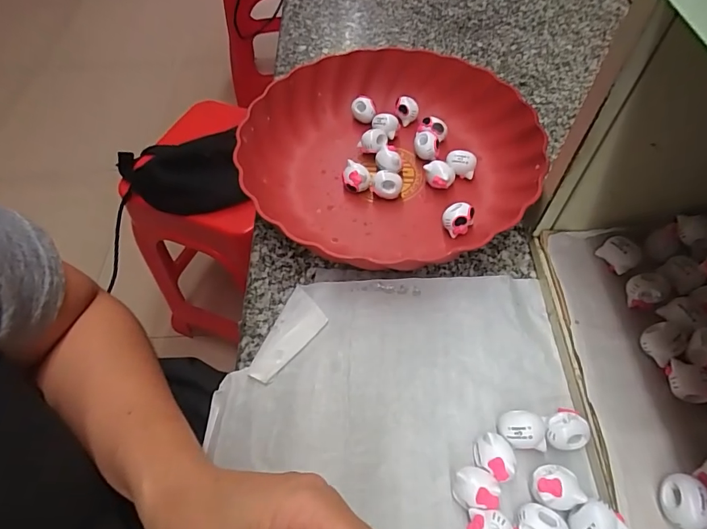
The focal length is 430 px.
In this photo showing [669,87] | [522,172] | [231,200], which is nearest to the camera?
[669,87]

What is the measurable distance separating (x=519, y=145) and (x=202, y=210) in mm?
524

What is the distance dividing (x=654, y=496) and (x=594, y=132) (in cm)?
20.0

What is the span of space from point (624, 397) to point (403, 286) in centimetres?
15.2

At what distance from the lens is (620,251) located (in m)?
0.296

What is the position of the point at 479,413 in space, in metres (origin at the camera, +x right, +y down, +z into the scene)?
(0.079, 0.093, 0.270)

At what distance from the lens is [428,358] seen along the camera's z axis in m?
0.292

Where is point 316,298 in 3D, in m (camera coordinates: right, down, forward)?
(-0.027, 0.025, 0.316)

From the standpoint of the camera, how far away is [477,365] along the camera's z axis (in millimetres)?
287

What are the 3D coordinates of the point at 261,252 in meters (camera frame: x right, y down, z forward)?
(-0.074, -0.010, 0.347)

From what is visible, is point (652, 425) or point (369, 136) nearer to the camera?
point (652, 425)

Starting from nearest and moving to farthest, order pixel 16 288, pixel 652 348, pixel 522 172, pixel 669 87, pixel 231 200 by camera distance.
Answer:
pixel 669 87
pixel 16 288
pixel 652 348
pixel 522 172
pixel 231 200

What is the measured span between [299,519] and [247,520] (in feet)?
0.072

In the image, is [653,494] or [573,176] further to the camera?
[573,176]

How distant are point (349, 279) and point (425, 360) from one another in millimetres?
81

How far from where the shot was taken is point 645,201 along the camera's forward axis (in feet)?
0.918

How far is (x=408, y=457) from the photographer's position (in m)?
0.258

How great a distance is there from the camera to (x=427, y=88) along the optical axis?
16.54 inches

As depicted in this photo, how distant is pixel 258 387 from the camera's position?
0.928ft

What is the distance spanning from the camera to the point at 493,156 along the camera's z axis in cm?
38.8

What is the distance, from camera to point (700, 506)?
0.211m

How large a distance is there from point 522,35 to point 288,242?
1.309ft

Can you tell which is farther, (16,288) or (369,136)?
(369,136)
